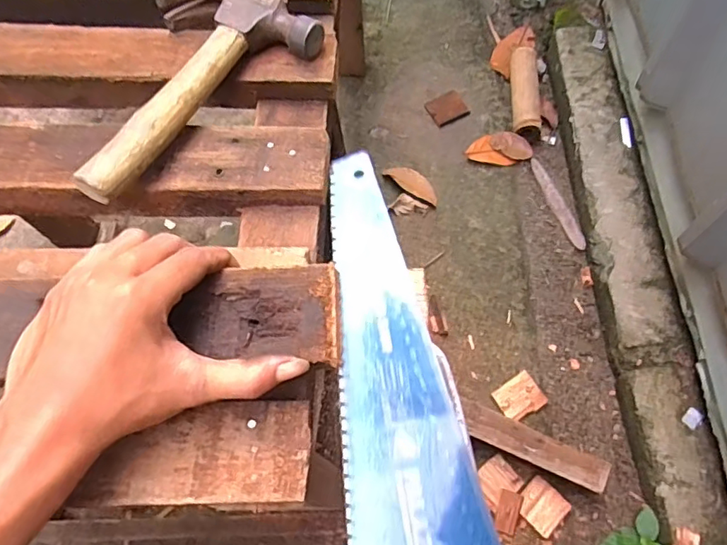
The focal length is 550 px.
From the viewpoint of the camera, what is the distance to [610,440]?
73.6 centimetres

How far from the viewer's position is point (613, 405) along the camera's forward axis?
0.754 m

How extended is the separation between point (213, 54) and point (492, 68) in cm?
72.8

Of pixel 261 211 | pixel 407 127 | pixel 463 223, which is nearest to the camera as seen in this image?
pixel 261 211

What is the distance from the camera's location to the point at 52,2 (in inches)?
20.90

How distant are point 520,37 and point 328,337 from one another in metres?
0.946

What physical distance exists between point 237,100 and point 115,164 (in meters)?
0.129

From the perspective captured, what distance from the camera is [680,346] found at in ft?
2.342

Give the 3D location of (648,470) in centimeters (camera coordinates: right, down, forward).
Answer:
(36.8, 25.6, 67.6)

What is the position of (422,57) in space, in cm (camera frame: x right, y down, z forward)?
(11.5, -41.2, 104.0)

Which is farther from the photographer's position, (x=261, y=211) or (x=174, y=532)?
(x=174, y=532)

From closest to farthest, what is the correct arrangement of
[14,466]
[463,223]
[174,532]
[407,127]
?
1. [14,466]
2. [174,532]
3. [463,223]
4. [407,127]

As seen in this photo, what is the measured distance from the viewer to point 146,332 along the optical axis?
28.1cm

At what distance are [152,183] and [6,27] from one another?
0.217 metres

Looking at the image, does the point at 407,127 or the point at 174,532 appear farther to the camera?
the point at 407,127

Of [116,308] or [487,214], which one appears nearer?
[116,308]

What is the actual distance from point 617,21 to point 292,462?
90.9 centimetres

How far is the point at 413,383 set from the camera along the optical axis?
12.54 inches

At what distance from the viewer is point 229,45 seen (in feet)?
1.426

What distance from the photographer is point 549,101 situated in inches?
39.03

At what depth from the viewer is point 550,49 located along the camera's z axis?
1003 millimetres

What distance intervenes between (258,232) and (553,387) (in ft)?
1.759

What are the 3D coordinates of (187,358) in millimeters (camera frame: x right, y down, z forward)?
(-92, 45, 298)
